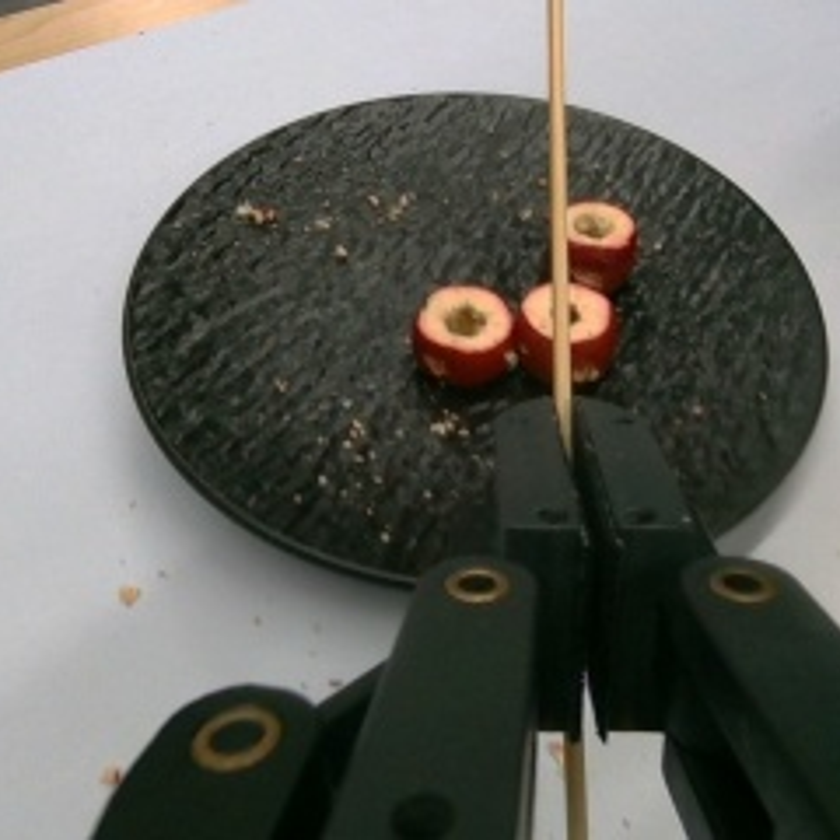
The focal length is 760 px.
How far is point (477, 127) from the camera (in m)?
0.289
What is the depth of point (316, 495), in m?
0.188
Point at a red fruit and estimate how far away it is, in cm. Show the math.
Pixel: (463, 323)
Opposite edges: (414, 336), (512, 336)
Span in pixels = 512 − 414 = 98 px
Physical span ≈ 2.7 cm
Distance from the camera = focal length × physical span ÷ span in pixels = 760 × 2.7 ÷ 98 = 20.9 cm
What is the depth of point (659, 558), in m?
0.077
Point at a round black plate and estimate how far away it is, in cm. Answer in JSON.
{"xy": [334, 449], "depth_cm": 20.2}
